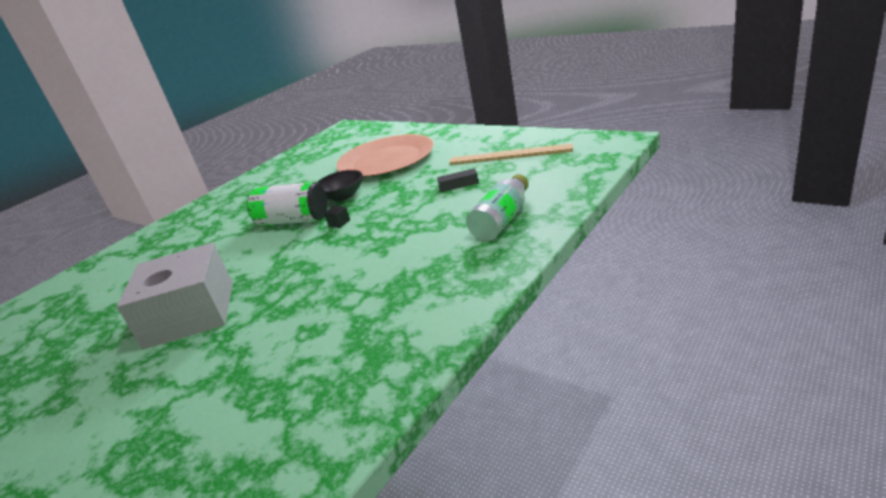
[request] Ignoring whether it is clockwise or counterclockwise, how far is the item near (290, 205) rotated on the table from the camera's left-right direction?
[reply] 12°
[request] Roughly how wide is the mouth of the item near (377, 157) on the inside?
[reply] 198 mm
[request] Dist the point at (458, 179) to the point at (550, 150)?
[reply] 183 mm
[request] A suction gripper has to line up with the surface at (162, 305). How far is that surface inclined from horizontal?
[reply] 90°
